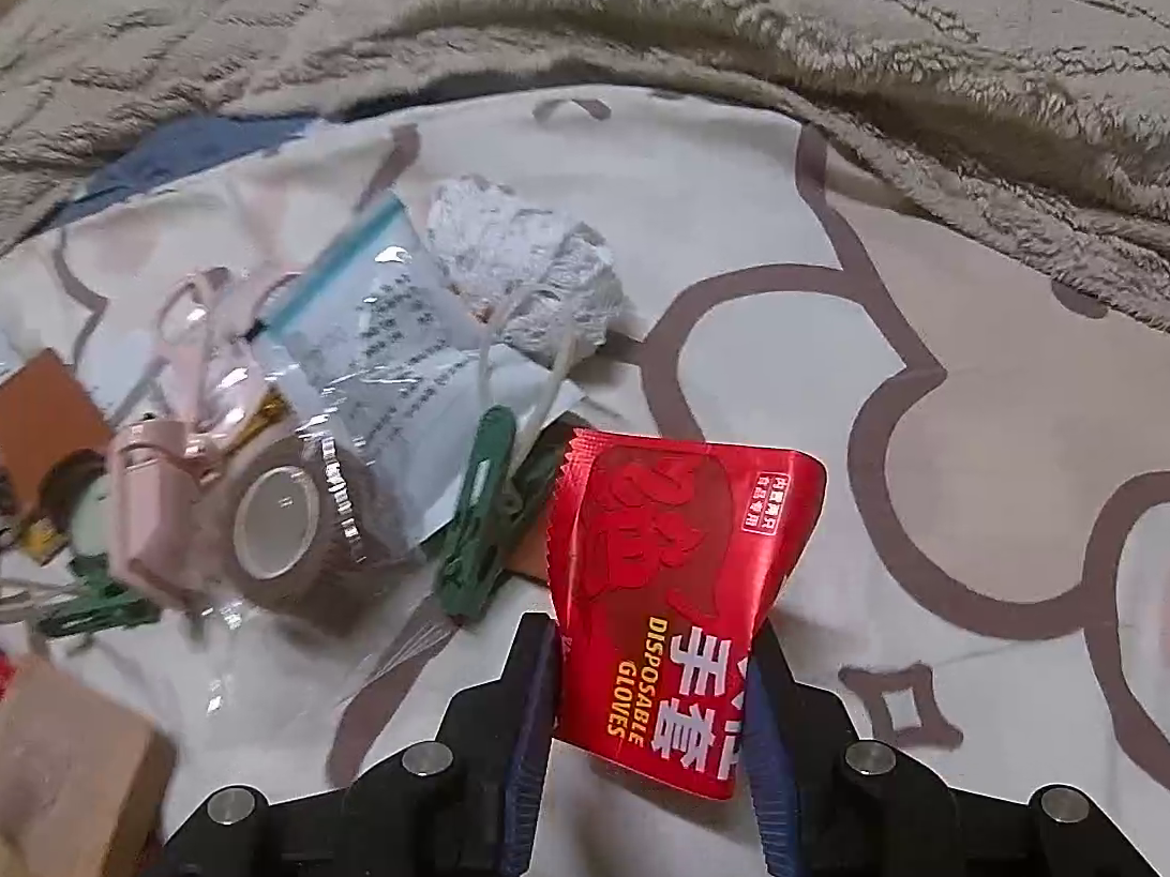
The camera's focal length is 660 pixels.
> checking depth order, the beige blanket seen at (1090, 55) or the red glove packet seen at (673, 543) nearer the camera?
the red glove packet
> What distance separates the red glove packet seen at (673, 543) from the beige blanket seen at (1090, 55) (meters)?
approx. 0.247 m
